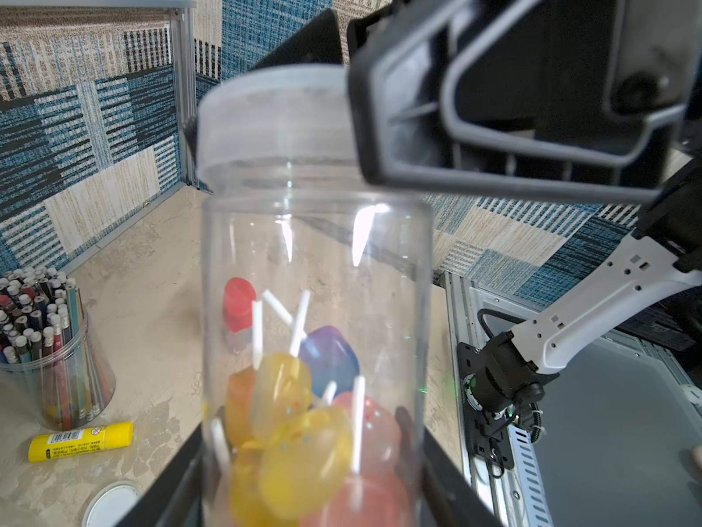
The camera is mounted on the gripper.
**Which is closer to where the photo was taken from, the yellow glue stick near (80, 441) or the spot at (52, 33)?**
The yellow glue stick near (80, 441) is closer.

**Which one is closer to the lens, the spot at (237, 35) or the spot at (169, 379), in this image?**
The nearer one is the spot at (169, 379).

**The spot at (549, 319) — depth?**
The spot at (549, 319) sits about 43.0 centimeters away.

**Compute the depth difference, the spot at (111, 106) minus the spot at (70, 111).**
by 6.7 centimeters

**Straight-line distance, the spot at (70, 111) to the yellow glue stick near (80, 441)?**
Straight line: 45.1 centimeters.

